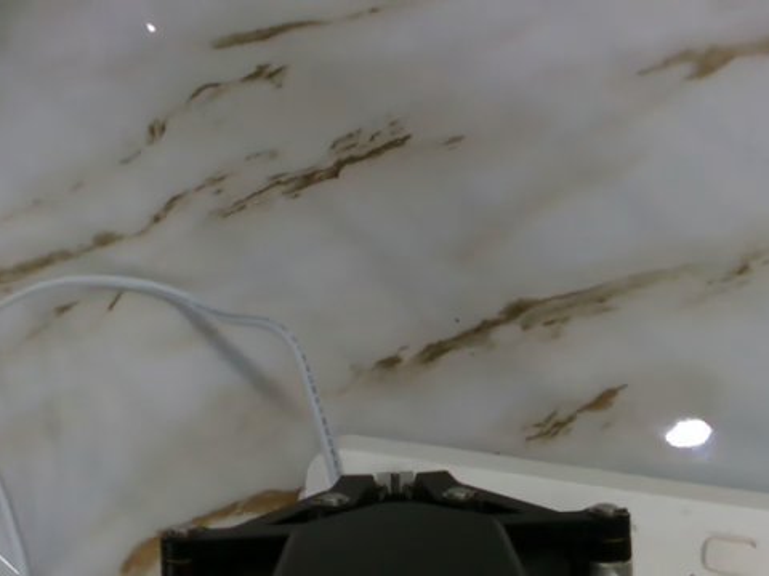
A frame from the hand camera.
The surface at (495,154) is 0 cm above the work surface.
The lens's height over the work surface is 30 cm.
